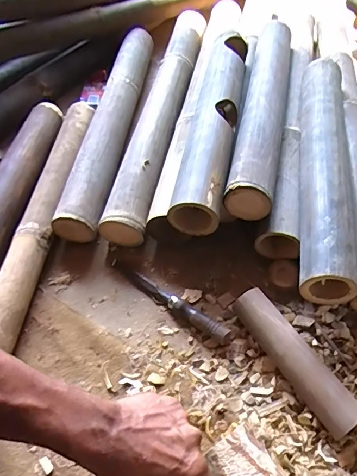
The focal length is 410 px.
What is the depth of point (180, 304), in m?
0.651
